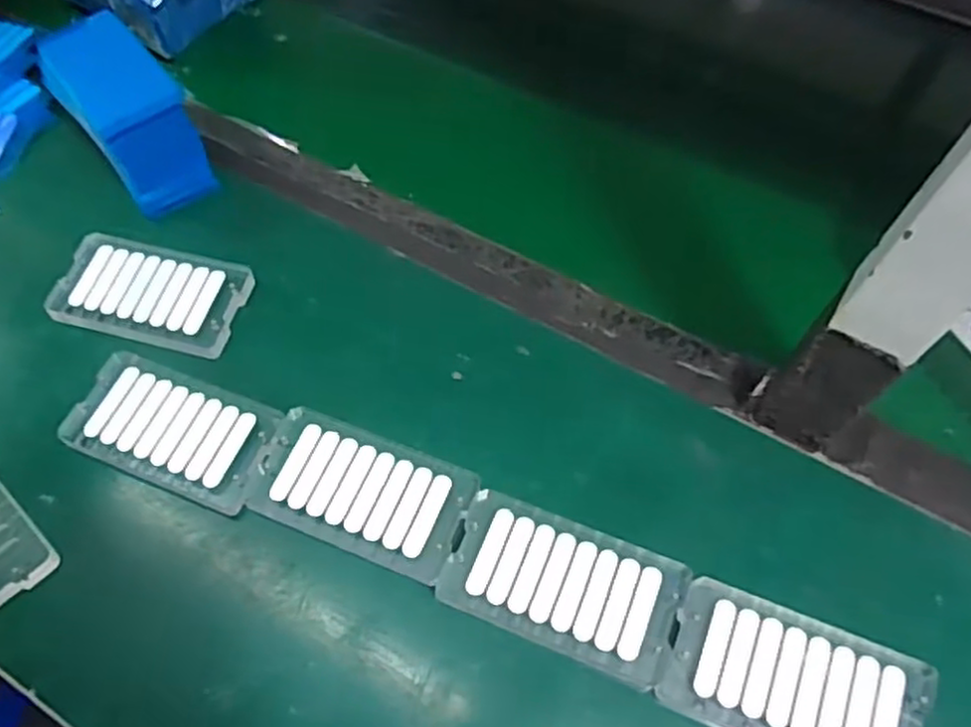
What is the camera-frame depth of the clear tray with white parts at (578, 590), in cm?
38.9
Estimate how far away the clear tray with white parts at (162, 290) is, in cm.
48.3
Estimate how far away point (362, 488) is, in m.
0.412
